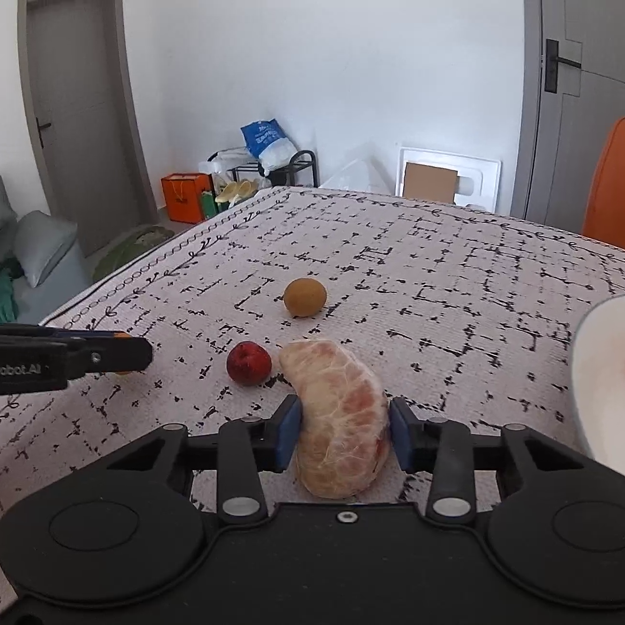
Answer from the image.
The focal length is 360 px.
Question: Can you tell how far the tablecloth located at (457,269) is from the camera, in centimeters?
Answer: 27.6

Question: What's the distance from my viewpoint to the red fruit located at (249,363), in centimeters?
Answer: 18.4

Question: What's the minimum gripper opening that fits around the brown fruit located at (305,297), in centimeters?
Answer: 2.9

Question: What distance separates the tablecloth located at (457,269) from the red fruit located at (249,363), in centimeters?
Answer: 17.8

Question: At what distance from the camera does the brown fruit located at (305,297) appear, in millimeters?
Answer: 228

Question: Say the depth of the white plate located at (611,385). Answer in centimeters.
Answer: 16.2

